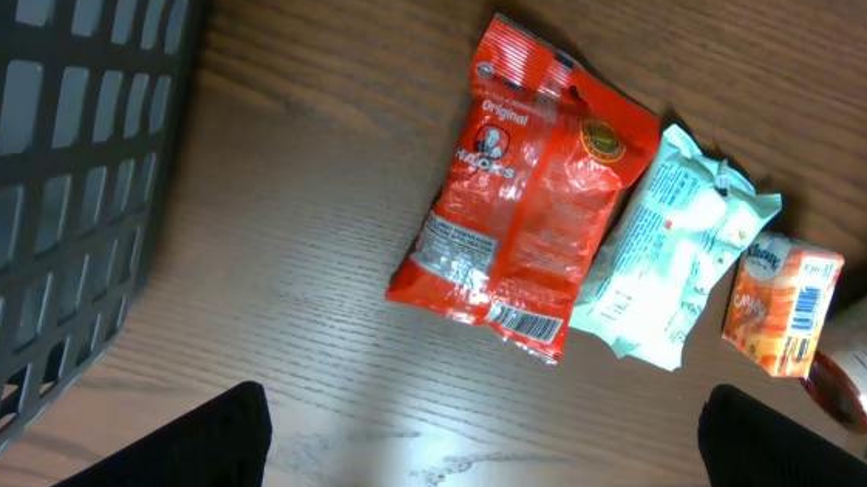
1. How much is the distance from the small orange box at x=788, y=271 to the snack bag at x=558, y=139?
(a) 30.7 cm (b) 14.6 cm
(b) 14.6 cm
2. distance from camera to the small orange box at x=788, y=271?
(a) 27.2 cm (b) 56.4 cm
(a) 27.2 cm
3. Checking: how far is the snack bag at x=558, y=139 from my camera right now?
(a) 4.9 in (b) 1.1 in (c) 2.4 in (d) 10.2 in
(d) 10.2 in
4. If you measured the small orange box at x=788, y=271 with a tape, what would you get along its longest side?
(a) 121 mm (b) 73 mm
(b) 73 mm
